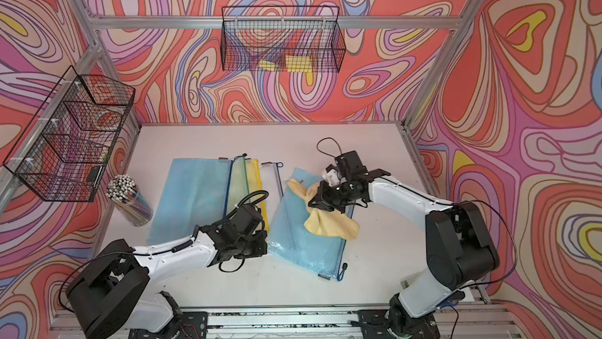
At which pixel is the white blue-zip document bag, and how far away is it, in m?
(272, 174), 1.068 m
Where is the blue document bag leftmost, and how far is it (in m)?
(193, 194), 1.013 m
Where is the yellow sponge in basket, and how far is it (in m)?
(300, 61), 0.930 m
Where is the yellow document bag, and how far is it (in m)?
(253, 175), 1.052 m
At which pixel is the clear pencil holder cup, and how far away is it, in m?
(123, 191), 0.809 m
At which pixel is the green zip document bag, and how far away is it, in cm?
(238, 188), 101.2 cm
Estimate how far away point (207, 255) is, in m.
0.583
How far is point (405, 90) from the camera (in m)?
1.150
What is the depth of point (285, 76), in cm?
110.6
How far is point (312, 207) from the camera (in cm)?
88.0
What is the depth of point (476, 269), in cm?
46.9
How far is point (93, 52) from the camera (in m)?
0.924
